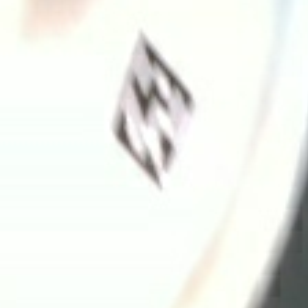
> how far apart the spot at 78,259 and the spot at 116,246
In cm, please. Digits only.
1.3
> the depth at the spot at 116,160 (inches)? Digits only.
5.3
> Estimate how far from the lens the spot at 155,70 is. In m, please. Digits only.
0.133
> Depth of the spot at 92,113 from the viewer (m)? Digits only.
0.133
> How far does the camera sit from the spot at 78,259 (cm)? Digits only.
13.8
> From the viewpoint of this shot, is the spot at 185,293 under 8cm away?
nope
